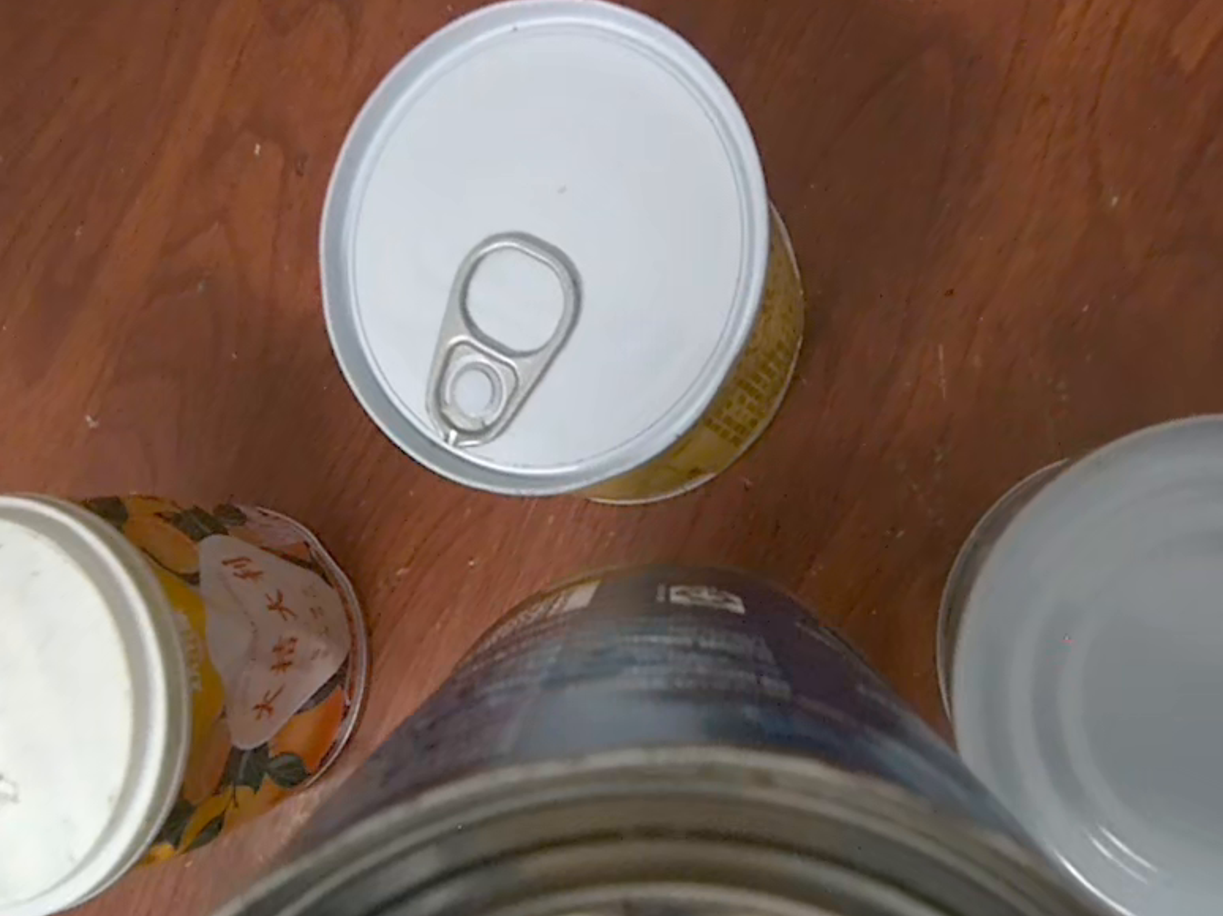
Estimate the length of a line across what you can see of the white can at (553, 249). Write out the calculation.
Actual size ≈ 7.7 cm
Edges: (321, 249), (789, 249)
Size in pixels = 789 − 321 = 468 px
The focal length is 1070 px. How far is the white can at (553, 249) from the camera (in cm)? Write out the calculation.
Distance = focal length × actual size / size in pixels = 1070 × 7.7 / 468 = 17.6 cm
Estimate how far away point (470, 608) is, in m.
0.236
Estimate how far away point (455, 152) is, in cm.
17.5
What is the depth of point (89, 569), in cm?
17.3
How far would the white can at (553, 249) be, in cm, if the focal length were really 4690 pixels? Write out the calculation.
Distance = focal length × actual size / size in pixels = 4690 × 7.7 / 468 = 77.2 cm
